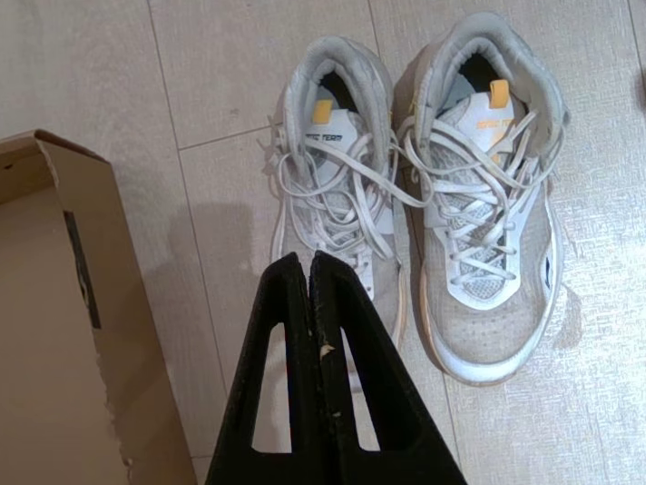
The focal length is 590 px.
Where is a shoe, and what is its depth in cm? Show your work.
Location: (484, 127)
Endpoints: (470, 383), (489, 14)
Apparent size = √((489 − 470)² + (383 − 14)²) = 369 px
Actual size ≈ 28.9 cm
Depth = focal length × actual size ÷ apparent size = 590 × 28.9 ÷ 369 = 46.2 cm
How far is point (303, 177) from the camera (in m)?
0.475
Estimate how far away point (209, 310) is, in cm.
56.4
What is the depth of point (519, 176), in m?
0.436
